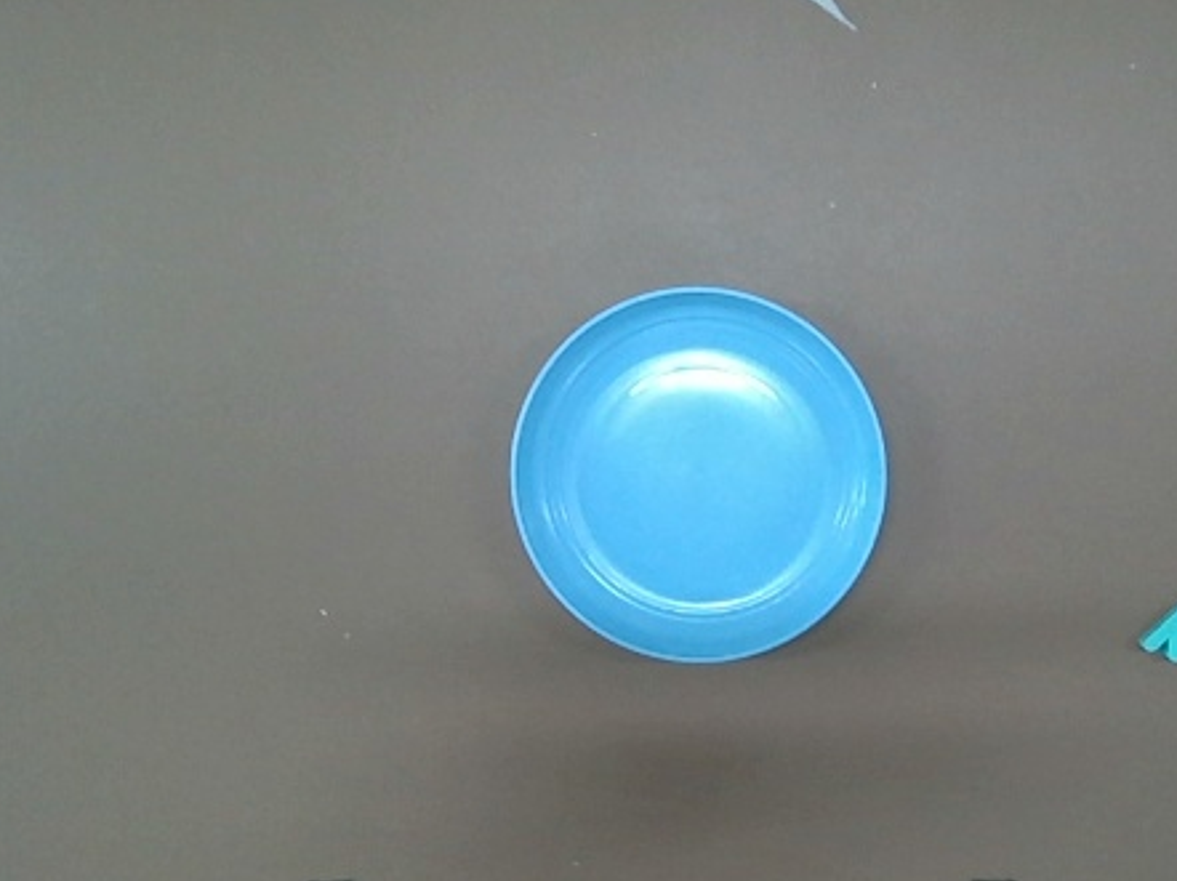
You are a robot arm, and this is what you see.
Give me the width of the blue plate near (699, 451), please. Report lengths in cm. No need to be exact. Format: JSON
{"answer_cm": 20}
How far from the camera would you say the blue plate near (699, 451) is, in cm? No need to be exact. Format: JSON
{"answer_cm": 56}
